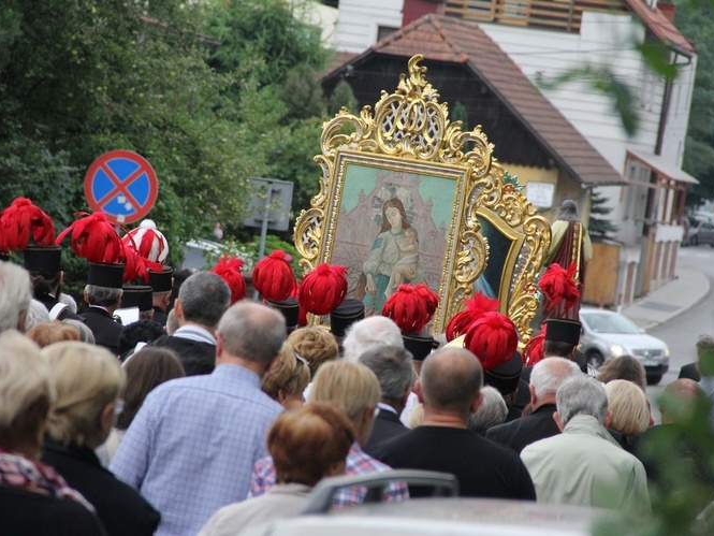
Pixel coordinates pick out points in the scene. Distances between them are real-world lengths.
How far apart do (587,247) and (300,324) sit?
3238 millimetres

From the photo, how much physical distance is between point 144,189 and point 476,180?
118 inches

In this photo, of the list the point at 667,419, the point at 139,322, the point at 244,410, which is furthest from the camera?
the point at 139,322

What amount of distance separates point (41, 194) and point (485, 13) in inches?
1846

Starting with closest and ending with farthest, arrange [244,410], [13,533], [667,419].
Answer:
[667,419]
[13,533]
[244,410]

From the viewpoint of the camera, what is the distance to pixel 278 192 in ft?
101

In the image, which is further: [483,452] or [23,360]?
[483,452]

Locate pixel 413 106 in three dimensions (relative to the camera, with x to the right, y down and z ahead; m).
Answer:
(0.51, -1.43, 19.41)

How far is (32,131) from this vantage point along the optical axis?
26.9 meters

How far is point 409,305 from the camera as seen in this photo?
15446 millimetres

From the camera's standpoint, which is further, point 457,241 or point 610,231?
point 610,231

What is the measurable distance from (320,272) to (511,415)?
119 inches

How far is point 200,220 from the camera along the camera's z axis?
3119 cm

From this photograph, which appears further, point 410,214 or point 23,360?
point 410,214

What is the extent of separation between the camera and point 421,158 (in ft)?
63.3

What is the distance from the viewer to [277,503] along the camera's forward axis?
6188 mm

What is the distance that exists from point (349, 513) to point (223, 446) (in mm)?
2918

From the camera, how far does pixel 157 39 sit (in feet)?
96.1

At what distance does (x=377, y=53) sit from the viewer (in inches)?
2379

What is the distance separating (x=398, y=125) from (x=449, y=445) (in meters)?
11.7

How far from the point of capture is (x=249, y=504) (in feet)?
20.4

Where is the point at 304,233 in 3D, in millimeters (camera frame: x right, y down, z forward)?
(-482, -315, 20000)

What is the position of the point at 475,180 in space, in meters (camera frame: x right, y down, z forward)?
(1.03, -0.76, 19.10)
